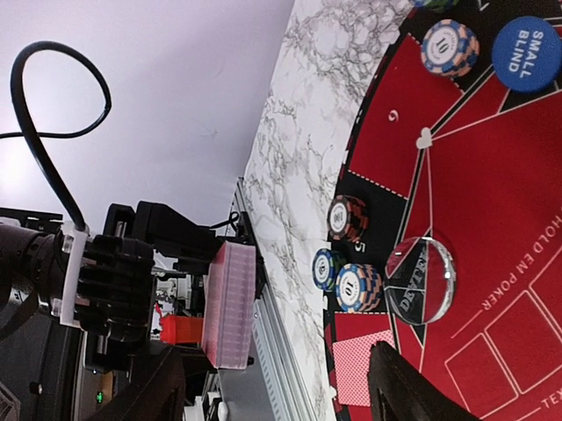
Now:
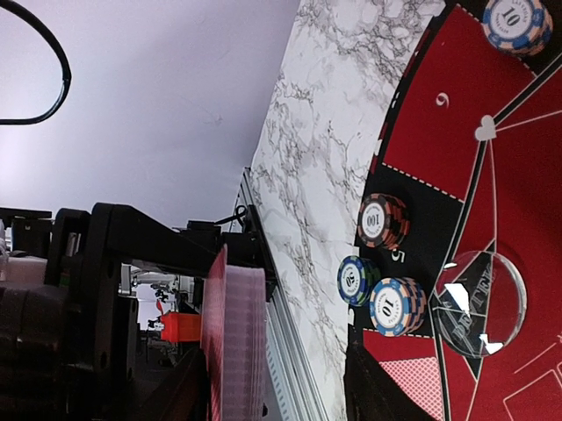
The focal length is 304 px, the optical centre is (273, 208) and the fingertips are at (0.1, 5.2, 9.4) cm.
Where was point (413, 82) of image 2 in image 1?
[372, 101]
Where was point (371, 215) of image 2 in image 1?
[337, 213]
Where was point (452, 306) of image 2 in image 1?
[399, 284]
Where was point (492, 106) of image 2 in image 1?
[429, 120]
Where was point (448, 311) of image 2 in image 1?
[396, 289]
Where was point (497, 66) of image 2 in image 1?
[434, 86]
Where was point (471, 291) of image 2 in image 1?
[412, 270]
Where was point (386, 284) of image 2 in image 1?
[348, 269]
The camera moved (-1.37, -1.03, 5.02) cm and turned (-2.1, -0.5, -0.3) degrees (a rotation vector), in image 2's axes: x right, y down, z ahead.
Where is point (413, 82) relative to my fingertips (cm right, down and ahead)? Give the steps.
In image 1: (372, 101)
Lens distortion: too large to triangulate
Depth by eye ≈ 20.4 cm
Right of the camera ≈ 10.8 cm
Down from the camera ≈ -9.8 cm
From the fingertips = (right, down, depth) - fingertips = (10.8, -9.8, 20.4) - (0.1, 5.2, 9.4) = (10.7, -15.0, 11.0) cm
Between the fingers? no
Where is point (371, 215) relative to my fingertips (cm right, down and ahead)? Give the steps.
In image 1: (337, 213)
Lens distortion: too large to triangulate
Depth by eye ≈ 21.9 cm
Right of the camera ≈ 7.3 cm
Down from the camera ≈ 0.5 cm
From the fingertips = (right, down, depth) - fingertips = (7.3, 0.5, 21.9) - (0.1, 5.2, 9.4) = (7.2, -4.7, 12.5) cm
Between the fingers? no
